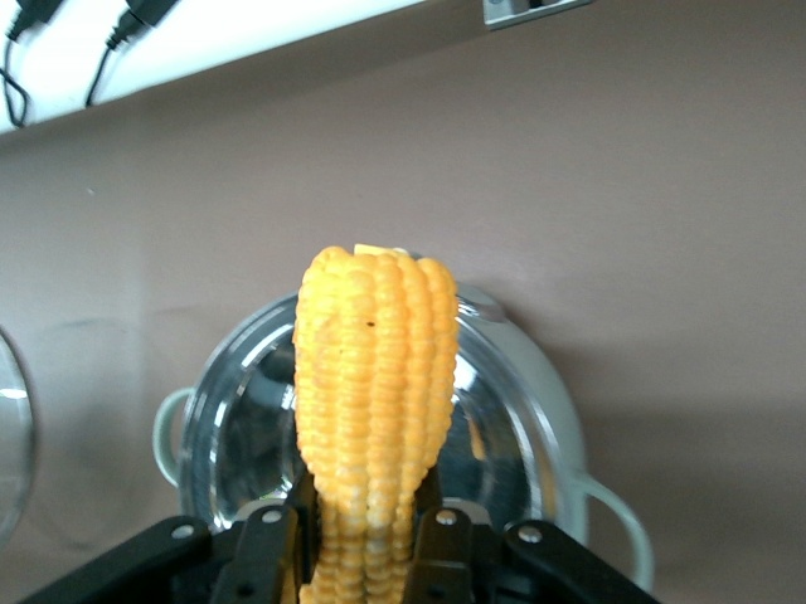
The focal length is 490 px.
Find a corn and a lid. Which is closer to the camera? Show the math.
Corn: at (375, 327), depth ≈ 12.2 cm
Lid: at (513, 446), depth ≈ 24.7 cm
Comparison: 12.2 < 24.7
Answer: corn
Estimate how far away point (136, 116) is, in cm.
53.2
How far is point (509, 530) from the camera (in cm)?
11.4
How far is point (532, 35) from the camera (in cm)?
38.2
